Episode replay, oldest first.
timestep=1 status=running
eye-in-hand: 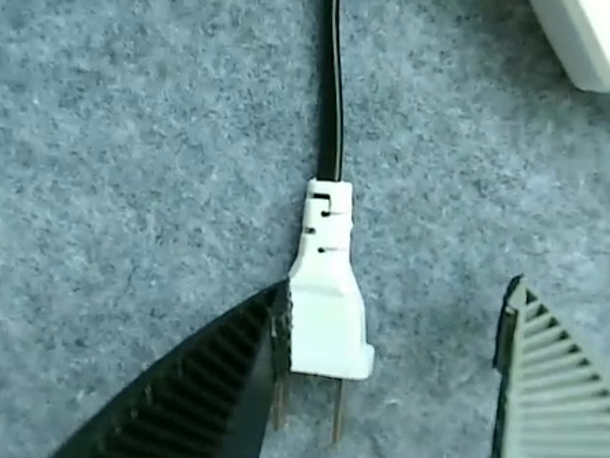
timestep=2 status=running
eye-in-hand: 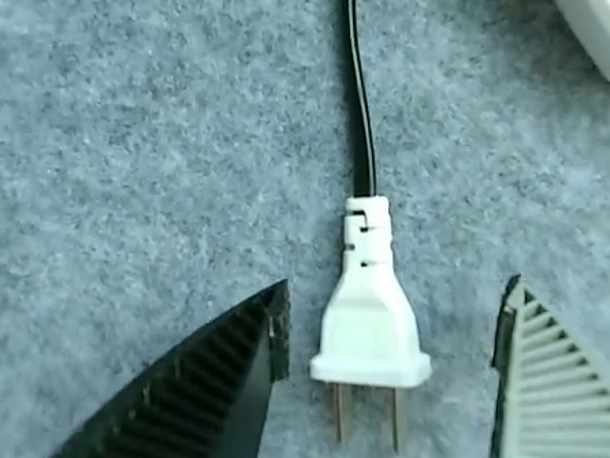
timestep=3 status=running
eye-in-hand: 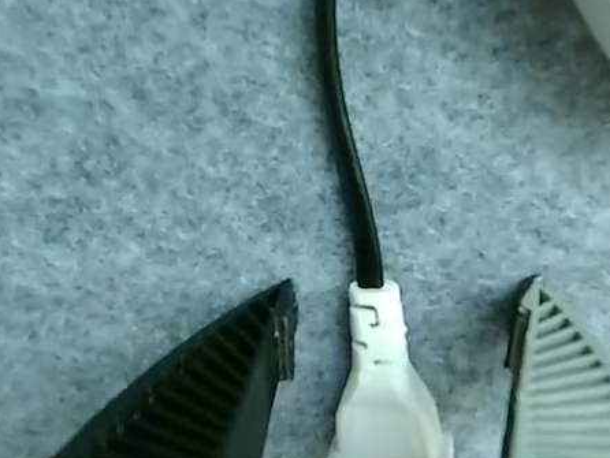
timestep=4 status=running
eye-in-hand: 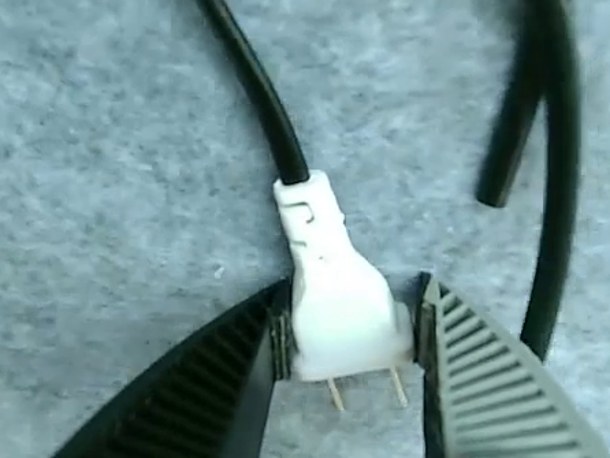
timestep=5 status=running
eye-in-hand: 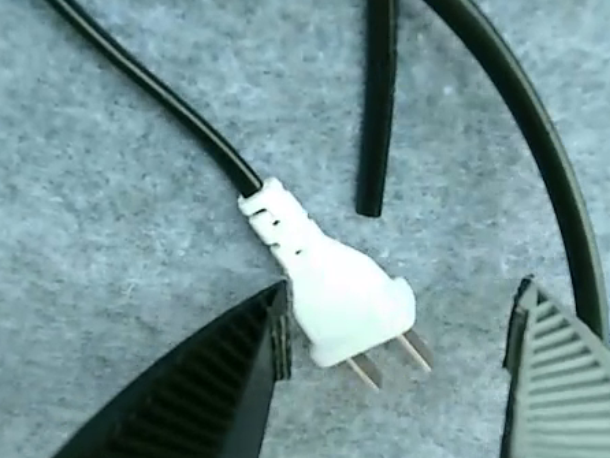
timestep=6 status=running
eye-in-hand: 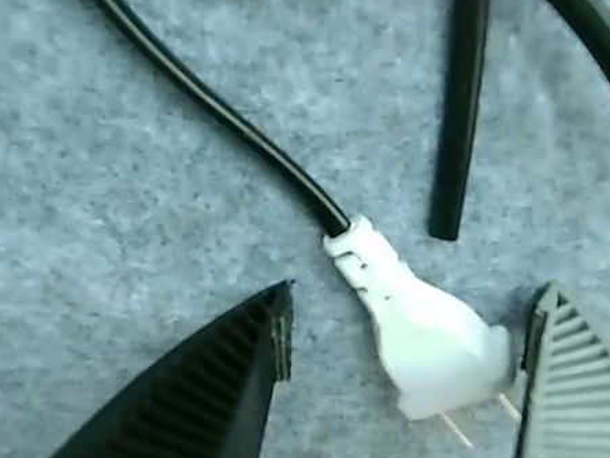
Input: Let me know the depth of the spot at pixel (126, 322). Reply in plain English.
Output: From the lens, the spot at pixel (126, 322) is about 12.0 centimeters away.
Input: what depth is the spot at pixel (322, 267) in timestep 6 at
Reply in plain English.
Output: The depth of the spot at pixel (322, 267) in timestep 6 is 11.3 centimeters.
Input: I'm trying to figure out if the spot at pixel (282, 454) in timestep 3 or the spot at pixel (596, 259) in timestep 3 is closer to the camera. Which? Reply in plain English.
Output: Comparing the spot at pixel (282, 454) in timestep 3 with the spot at pixel (596, 259) in timestep 3, the nearer to the camera is the spot at pixel (596, 259) in timestep 3.
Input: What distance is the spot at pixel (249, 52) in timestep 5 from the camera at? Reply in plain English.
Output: The camera is separated from the spot at pixel (249, 52) in timestep 5 by 10.5 centimeters.
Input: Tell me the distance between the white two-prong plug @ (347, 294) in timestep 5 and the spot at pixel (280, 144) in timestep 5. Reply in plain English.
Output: Straight-line distance, the white two-prong plug @ (347, 294) in timestep 5 to the spot at pixel (280, 144) in timestep 5: 3.2 centimeters.
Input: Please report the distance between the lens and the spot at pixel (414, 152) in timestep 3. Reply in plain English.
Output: From the lens, the spot at pixel (414, 152) in timestep 3 is about 7.4 centimeters away.
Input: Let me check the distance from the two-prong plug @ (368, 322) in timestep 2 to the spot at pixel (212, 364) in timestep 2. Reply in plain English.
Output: The real-world distance between the two-prong plug @ (368, 322) in timestep 2 and the spot at pixel (212, 364) in timestep 2 is approximately 3.6 centimeters.
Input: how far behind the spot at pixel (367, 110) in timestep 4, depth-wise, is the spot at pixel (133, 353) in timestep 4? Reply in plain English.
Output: Behind the spot at pixel (367, 110) in timestep 4, at a greater camera distance, sits the spot at pixel (133, 353) in timestep 4, by 3.4 centimeters.
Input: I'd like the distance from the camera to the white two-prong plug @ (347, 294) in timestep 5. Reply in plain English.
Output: Seen from the camera, the white two-prong plug @ (347, 294) in timestep 5 lies at a depth of 12.2 centimeters.
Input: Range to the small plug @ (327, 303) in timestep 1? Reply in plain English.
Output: The distance between the lens and the small plug @ (327, 303) in timestep 1 is 12.6 centimeters.
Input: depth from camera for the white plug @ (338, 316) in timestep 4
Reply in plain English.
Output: The white plug @ (338, 316) in timestep 4 is at a depth of 11.5 centimeters.
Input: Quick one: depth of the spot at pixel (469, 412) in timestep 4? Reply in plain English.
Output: From where the picture was taken, the spot at pixel (469, 412) in timestep 4 is about 8.8 centimeters away.
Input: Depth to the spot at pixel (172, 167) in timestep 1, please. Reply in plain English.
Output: The depth of the spot at pixel (172, 167) in timestep 1 is 13.2 centimeters.
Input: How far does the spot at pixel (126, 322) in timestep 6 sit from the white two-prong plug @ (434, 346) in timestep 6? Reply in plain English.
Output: The white two-prong plug @ (434, 346) in timestep 6 and the spot at pixel (126, 322) in timestep 6 sit about 5.8 centimeters from each other.
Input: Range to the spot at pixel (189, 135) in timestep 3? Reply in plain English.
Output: The distance between the lens and the spot at pixel (189, 135) in timestep 3 is 7.4 centimeters.
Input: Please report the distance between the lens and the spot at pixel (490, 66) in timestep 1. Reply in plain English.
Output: Measured from the camera, the spot at pixel (490, 66) in timestep 1 is 12.4 centimeters away.
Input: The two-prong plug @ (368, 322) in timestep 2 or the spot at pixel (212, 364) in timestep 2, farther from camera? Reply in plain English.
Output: As for the two-prong plug @ (368, 322) in timestep 2 and the spot at pixel (212, 364) in timestep 2, the farther away is the two-prong plug @ (368, 322) in timestep 2.
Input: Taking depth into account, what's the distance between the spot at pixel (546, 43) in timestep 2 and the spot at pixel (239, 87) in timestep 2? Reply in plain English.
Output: The segment joining the spot at pixel (546, 43) in timestep 2 and the spot at pixel (239, 87) in timestep 2 has a length of 6.5 centimeters.
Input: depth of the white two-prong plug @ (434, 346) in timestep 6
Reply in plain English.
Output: The white two-prong plug @ (434, 346) in timestep 6 has a depth from the camera of 11.5 centimeters.
